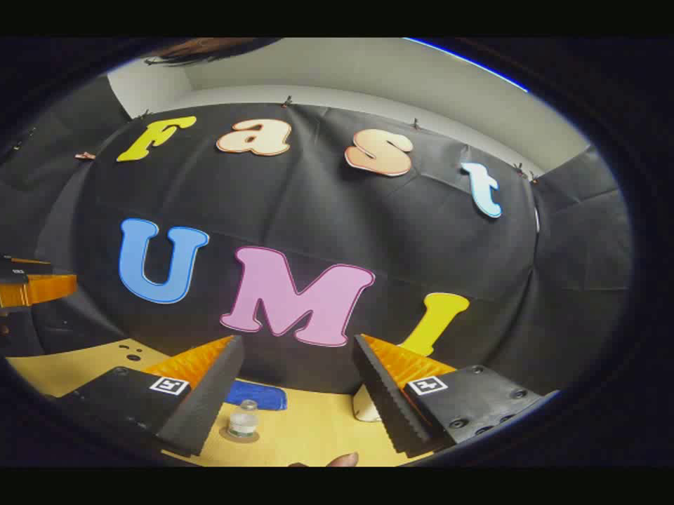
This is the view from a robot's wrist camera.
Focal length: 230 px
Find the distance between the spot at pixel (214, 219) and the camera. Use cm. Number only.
61.9
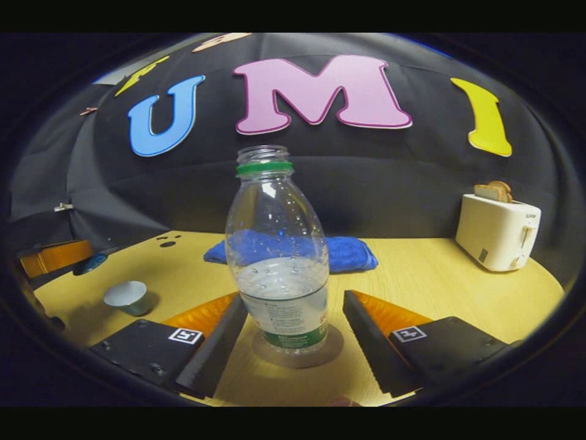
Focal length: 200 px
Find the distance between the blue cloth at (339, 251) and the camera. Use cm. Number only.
38.0
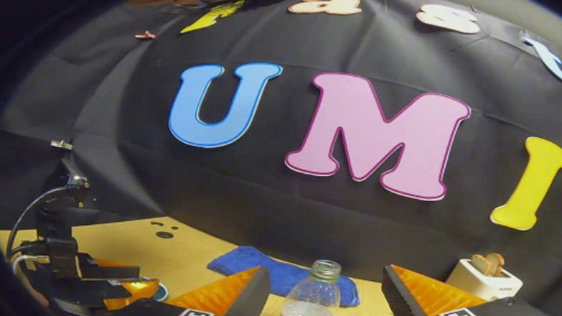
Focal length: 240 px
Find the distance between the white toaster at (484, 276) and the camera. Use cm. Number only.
36.6
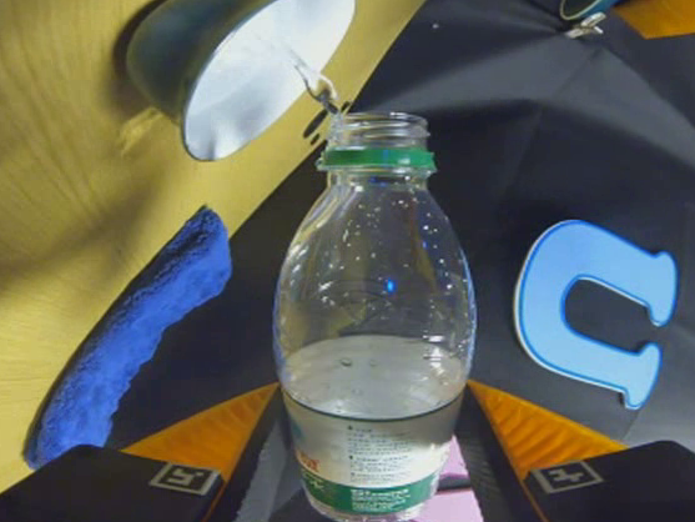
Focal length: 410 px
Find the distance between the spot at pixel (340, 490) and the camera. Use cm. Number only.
12.0
